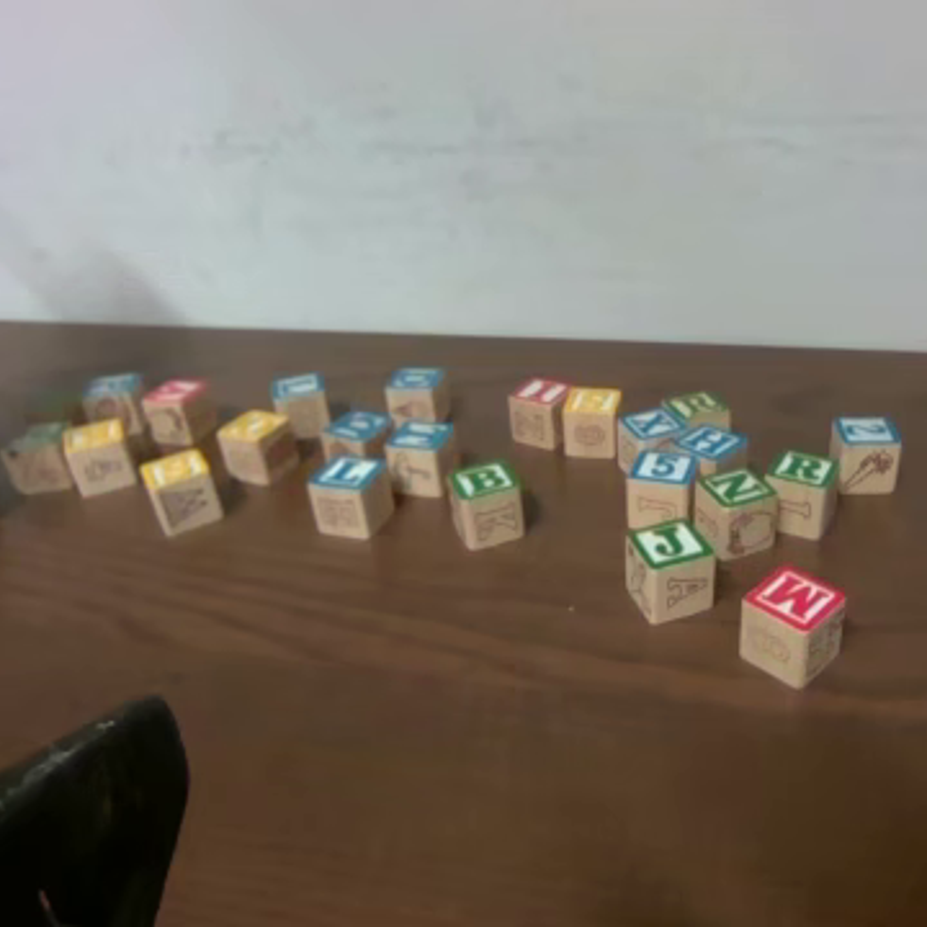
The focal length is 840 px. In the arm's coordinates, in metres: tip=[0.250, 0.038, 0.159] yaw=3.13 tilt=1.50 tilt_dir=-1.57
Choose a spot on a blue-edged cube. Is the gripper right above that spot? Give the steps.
Blue-edged cube: pixel (348, 487)
Where the gripper would land: below the image
Offset right in the image ≈ -0.128 m
Offset up in the image ≈ 0.288 m
Image right, in the arm's axes = (cos(yaw), sin(yaw)) = (cos(3.13), sin(3.13)) = (-1.000, 0.012)
Image up, in the arm's axes = (-sin(yaw), cos(yaw)) = (-0.012, -1.000)
Move = offset right × image right + offset up × image up = -0.128 × (-1.000, 0.012) + 0.288 × (-0.012, -1.000) = (0.125, -0.290) m
Goal = tip + move = (0.250, 0.038) + (0.125, -0.290) = (0.375, -0.252) m
Length of the move = √(0.125² + (-0.290)²) = 0.316 m
Lined up (within 0.02 m)? 0.316 ≥ 0.02, so no
